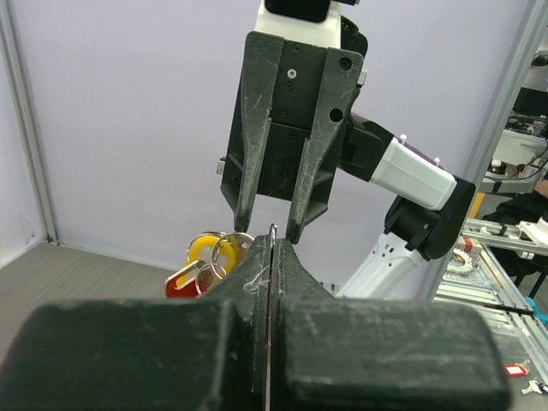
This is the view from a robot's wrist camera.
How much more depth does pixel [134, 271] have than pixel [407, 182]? 42.5 centimetres
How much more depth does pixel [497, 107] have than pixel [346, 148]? 28.4 centimetres
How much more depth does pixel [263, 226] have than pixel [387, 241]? 30.5 centimetres
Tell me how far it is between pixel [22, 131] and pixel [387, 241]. 85.6 centimetres
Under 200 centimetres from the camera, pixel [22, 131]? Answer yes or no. yes
